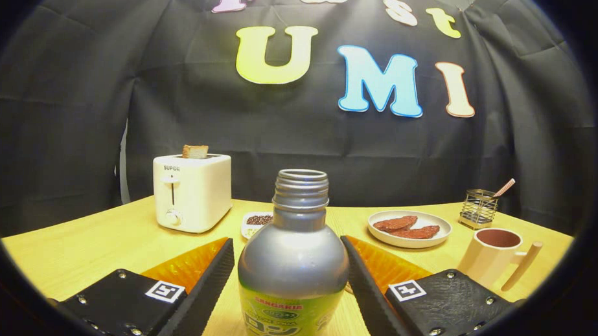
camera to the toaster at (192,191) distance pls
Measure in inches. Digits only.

13.6

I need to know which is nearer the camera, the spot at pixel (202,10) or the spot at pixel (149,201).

spot at pixel (149,201)

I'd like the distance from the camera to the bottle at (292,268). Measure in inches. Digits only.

3.7

